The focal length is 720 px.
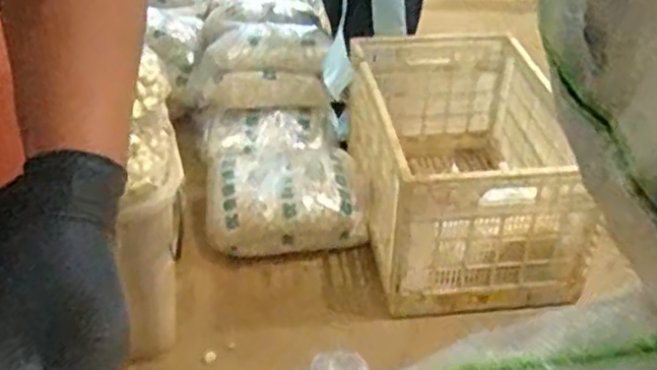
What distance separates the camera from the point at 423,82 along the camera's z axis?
163.7cm

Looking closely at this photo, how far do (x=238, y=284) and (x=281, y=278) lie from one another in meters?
0.086

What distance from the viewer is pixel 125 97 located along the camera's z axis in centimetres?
41.7

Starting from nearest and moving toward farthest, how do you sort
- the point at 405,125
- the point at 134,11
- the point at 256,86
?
the point at 134,11 < the point at 256,86 < the point at 405,125

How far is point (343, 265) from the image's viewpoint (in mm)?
1467

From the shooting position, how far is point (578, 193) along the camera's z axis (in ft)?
4.093

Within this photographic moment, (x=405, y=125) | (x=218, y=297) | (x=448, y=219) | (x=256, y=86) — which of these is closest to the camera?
(x=448, y=219)

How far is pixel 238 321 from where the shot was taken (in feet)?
4.374

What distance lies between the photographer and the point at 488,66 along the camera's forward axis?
1648 mm

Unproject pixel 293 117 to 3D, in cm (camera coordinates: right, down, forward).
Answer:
(-7.7, -15.1, 161.7)

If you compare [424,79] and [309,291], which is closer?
[309,291]

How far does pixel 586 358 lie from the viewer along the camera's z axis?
0.180m

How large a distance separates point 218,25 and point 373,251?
69.9 centimetres

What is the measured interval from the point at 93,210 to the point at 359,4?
126.3cm

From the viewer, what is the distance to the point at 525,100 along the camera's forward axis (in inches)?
59.53

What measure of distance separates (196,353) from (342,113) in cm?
69.5

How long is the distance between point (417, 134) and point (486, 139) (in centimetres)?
17.6

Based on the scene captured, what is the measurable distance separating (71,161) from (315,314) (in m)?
1.063

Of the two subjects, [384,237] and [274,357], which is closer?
[274,357]

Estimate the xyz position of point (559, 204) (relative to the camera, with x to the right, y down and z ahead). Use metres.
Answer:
(0.399, 0.034, 1.242)

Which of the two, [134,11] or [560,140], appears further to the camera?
[560,140]

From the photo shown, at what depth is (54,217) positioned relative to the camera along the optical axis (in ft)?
1.184

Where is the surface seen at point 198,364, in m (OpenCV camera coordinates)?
(-0.228, 0.314, 1.270)
